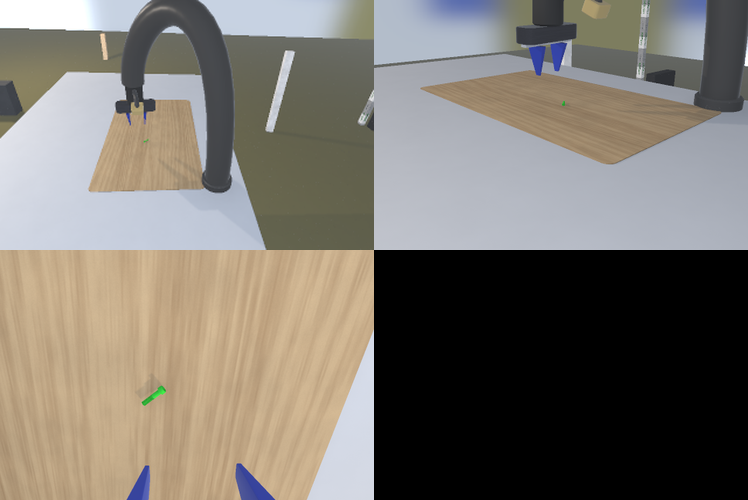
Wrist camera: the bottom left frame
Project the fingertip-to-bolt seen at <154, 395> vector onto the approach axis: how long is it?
I'd say 59 mm.

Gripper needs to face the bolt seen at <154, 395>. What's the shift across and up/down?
The move is 24 mm to the left and 21 mm up.

